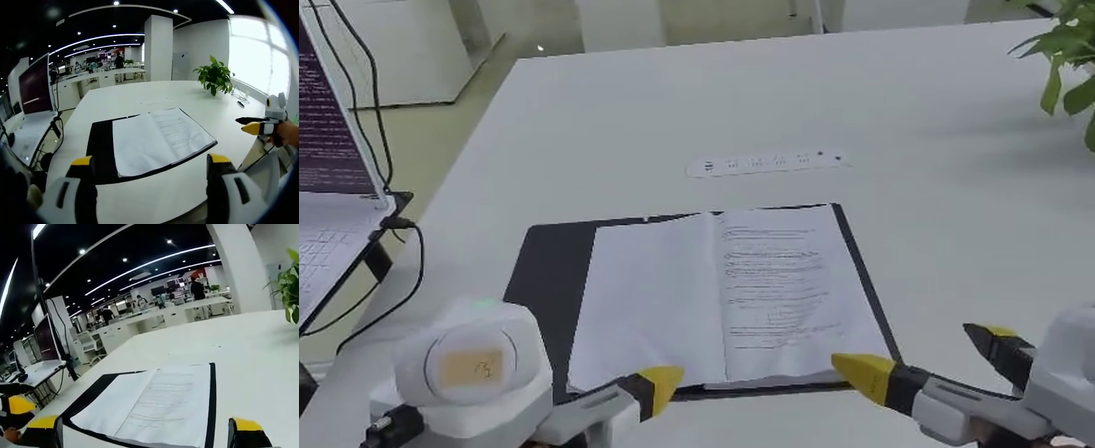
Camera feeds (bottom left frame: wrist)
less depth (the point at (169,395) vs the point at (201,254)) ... The point at (169,395).
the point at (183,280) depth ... 5.067 metres.
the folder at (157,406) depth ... 0.307 metres.
